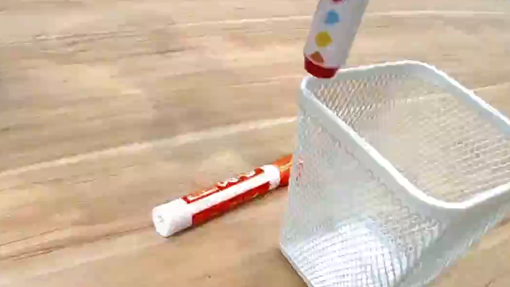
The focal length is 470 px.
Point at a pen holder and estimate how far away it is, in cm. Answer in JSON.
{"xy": [379, 172], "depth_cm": 18.0}
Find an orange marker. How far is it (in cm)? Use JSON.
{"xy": [185, 212], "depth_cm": 27.8}
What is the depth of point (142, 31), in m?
0.49
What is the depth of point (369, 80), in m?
0.24
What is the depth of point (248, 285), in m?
0.27
